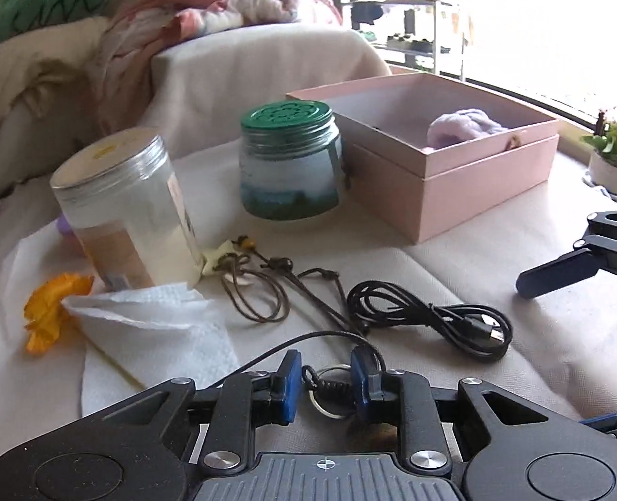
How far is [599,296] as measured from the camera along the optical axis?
7.04 inches

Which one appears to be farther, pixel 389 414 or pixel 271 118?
pixel 271 118

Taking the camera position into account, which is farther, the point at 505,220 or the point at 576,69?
the point at 576,69

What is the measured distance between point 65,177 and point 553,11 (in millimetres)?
2476

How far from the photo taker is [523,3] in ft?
4.892

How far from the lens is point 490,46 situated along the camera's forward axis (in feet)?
6.135

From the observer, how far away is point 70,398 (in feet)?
0.537

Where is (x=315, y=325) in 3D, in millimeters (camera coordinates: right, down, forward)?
(4, 42, 194)

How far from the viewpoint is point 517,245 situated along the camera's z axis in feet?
0.743

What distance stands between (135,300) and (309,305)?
0.102 meters

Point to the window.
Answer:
(605, 34)

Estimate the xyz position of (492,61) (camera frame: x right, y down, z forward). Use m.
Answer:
(1.236, -1.332, 1.919)

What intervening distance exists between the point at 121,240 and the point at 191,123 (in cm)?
22.5

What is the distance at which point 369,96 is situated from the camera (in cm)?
37.4

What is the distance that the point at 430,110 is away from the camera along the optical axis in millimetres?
406

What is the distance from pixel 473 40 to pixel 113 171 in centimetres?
248.3

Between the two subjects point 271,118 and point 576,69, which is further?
point 576,69

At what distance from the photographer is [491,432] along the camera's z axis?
2.41 inches
